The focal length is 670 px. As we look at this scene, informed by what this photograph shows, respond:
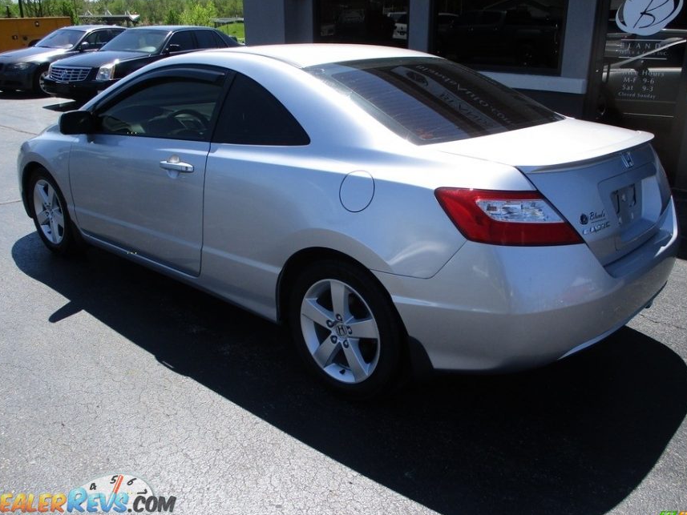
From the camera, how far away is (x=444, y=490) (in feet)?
8.85

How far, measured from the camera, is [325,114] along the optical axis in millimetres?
3262

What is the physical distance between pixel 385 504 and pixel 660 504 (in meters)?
1.07

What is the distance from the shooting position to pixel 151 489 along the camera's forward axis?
8.93ft

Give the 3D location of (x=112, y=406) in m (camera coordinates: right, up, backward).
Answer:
(-1.14, -0.73, -3.30)

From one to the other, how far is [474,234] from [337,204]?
2.22ft

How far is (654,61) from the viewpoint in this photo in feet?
23.6

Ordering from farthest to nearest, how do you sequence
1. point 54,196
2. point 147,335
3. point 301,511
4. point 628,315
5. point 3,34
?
point 3,34
point 54,196
point 147,335
point 628,315
point 301,511

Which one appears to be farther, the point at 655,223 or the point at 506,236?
the point at 655,223

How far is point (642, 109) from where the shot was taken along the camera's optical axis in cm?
738

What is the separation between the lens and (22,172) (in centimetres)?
530

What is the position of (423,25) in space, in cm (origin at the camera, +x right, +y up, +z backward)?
(112, 324, -931)

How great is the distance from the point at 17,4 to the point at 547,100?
1790 inches

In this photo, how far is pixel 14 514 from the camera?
8.59 feet

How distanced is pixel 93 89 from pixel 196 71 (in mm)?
10232

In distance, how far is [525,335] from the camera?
106 inches

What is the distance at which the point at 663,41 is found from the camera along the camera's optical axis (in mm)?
7096

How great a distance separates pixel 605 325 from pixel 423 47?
7256 mm

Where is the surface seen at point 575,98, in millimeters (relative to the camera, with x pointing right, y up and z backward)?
(2741, 1887, -7884)

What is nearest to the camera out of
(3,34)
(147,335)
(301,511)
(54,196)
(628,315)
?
(301,511)

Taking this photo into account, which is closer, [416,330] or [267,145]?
[416,330]

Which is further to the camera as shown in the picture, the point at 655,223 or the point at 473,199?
the point at 655,223

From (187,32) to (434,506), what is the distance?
1290cm
